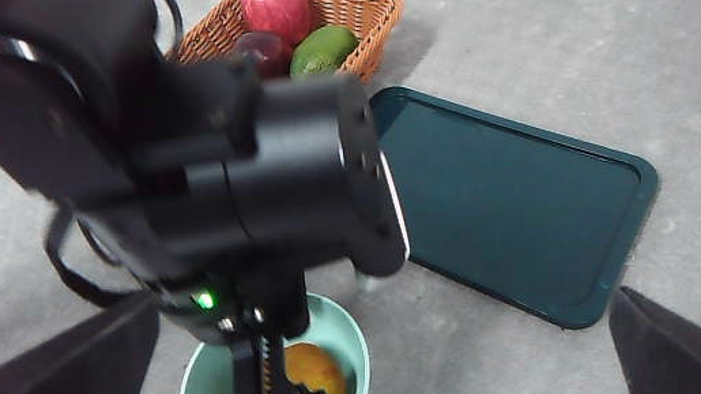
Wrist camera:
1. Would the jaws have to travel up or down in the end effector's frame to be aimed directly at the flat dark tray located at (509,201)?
down
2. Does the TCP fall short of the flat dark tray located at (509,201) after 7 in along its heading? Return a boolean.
true
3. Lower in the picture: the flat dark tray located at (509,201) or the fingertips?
the fingertips
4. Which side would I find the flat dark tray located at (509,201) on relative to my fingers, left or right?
right
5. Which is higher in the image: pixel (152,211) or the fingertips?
pixel (152,211)
